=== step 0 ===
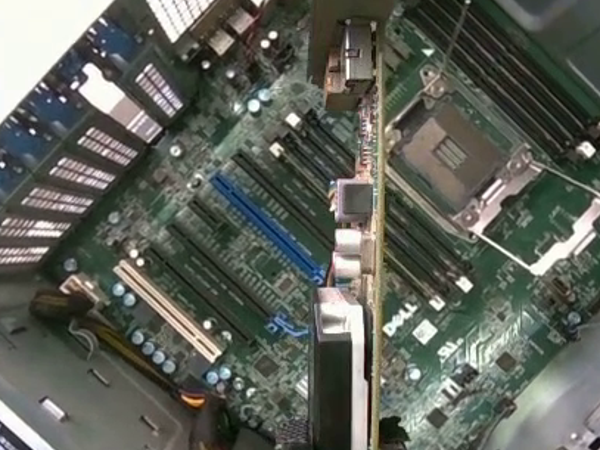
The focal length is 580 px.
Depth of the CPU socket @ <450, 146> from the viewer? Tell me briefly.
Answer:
37.9 centimeters or so.
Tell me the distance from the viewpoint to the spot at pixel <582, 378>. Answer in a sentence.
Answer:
That's 39.0 centimeters.
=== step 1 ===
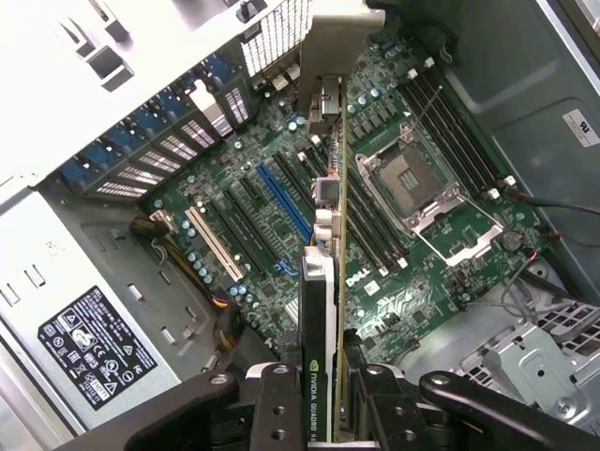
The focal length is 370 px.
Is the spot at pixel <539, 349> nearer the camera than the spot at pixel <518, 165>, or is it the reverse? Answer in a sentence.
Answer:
The spot at pixel <539, 349> sits closer.
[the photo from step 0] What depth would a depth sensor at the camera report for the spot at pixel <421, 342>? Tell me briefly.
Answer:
37.6 centimeters or so.
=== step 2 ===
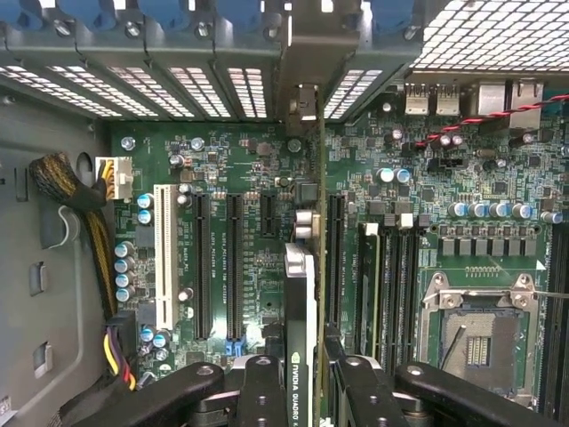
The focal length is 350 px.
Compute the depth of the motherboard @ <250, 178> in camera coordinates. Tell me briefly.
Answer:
Roughly 21.4 centimeters.
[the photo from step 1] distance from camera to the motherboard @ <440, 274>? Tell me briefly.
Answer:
Roughly 38.3 centimeters.
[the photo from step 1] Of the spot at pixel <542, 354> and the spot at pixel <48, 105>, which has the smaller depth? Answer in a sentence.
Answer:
That's the spot at pixel <542, 354>.
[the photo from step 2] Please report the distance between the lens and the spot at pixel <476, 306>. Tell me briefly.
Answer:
Close to 22.1 centimeters.
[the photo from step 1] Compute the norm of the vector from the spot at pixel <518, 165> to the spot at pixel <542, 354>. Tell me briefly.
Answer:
Roughly 17.9 centimeters in a straight line.
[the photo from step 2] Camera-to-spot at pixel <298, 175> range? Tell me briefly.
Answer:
21.5 centimeters from the camera.
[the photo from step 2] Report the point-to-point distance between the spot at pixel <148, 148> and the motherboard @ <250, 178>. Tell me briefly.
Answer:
Around 6.4 centimeters, point to point.
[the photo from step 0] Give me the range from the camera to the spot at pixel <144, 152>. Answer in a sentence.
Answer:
Its depth is about 37.7 centimeters.
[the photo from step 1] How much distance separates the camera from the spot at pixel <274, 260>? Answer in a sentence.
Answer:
The depth is 37.0 centimeters.
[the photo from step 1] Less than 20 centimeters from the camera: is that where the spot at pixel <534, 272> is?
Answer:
No.
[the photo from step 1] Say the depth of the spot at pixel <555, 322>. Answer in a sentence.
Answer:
I'd say 37.8 centimeters.
